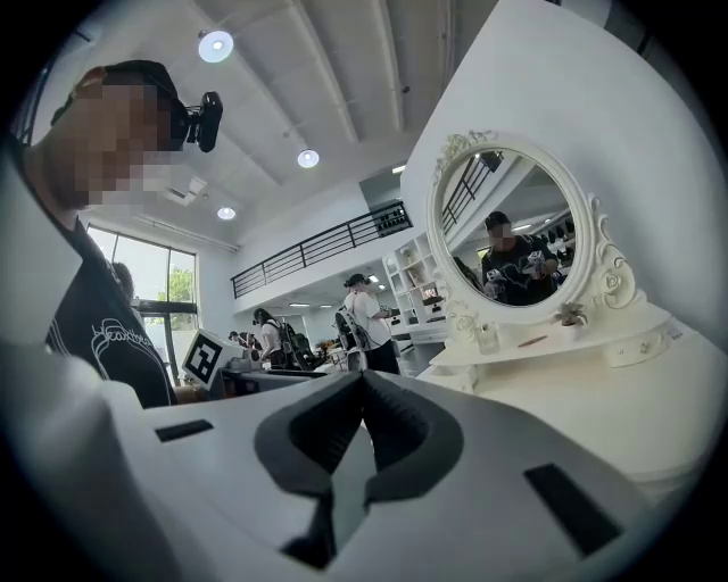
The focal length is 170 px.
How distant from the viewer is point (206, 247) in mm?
4482

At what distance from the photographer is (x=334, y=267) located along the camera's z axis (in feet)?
14.71

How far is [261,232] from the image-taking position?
204.68 inches

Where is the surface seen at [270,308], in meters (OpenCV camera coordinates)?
(-3.141, 0.704, 5.362)

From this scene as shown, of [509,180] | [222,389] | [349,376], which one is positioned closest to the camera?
[349,376]

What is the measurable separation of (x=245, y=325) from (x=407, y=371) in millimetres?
5599

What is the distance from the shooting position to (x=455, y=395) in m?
0.07

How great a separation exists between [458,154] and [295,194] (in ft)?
18.19

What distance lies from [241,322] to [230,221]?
3.59 meters

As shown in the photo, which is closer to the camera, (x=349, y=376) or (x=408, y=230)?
(x=349, y=376)

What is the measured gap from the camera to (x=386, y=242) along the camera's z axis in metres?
4.24

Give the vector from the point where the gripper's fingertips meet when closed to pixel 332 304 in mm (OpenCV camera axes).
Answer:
(-1133, 553, 6194)

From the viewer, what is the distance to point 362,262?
14.208 feet

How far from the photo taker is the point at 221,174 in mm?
3393

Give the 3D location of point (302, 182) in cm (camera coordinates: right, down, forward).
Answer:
(-190.7, -328.0, 469.6)

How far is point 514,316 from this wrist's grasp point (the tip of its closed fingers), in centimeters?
59.6

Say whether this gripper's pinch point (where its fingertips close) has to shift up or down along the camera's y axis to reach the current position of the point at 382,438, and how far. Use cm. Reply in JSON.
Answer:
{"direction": "down", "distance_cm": 3.4}

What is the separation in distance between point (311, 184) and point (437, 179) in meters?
5.30

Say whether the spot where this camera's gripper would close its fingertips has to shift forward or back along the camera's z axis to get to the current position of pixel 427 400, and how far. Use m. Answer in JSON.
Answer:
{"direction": "back", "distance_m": 0.040}

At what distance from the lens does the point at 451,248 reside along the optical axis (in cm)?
64.4

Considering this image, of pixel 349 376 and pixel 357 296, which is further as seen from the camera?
pixel 357 296

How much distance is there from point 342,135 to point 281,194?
2.61 metres

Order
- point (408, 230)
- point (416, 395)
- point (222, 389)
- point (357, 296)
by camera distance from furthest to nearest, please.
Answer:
point (408, 230)
point (357, 296)
point (222, 389)
point (416, 395)

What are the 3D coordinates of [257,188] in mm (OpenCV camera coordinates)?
(-3220, -3041, 4326)

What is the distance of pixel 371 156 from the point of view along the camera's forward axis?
4.32 m

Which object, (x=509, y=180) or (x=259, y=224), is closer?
(x=509, y=180)

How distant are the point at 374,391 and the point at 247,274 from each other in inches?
253.66
